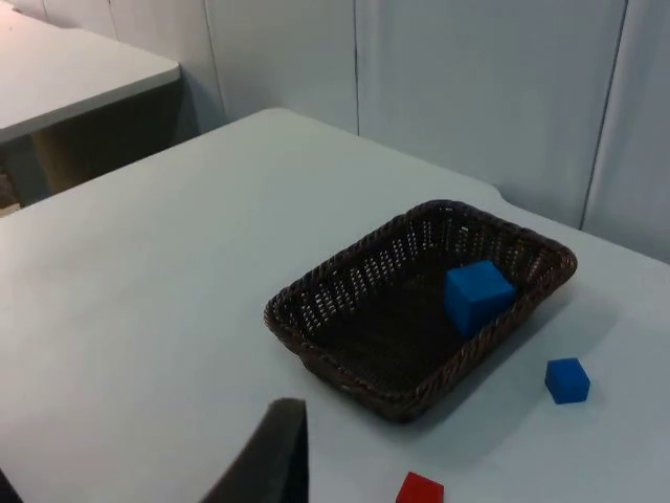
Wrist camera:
the point at (309, 261) depth estimate: 78.9 centimetres
the point at (437, 167) distance from viewpoint: 97.4 centimetres
depth offset the point at (333, 187) relative to the point at (622, 171): 16.7 centimetres
the point at (230, 299) observed depth: 73.5 centimetres
distance camera to the point at (337, 285): 66.7 centimetres
